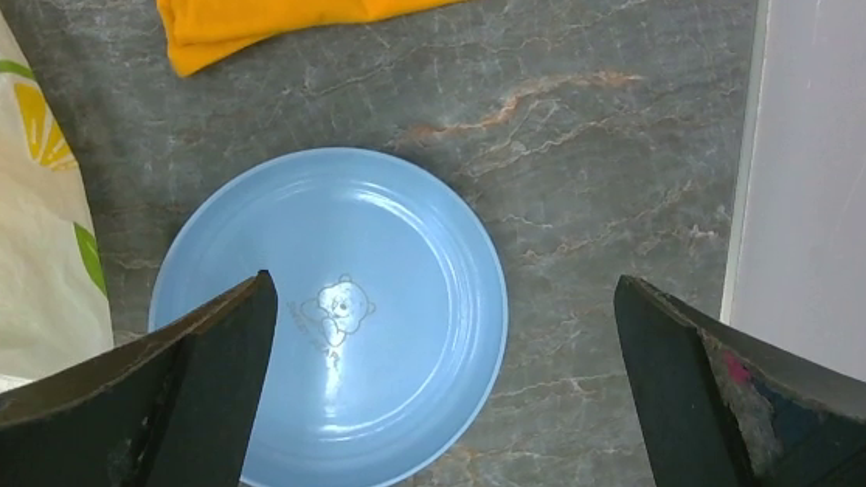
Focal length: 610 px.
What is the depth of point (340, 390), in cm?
36.7
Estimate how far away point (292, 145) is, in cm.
36.0
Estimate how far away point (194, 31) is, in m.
0.322
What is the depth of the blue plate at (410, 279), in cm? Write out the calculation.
Actual size ≈ 19.9 cm
Edges: (248, 169), (430, 463)
Size in the image = √((430 − 248)² + (463 − 169)²) = 346 px
Depth = focal length × actual size ÷ size in the image = 610 × 19.9 ÷ 346 = 35.1 cm
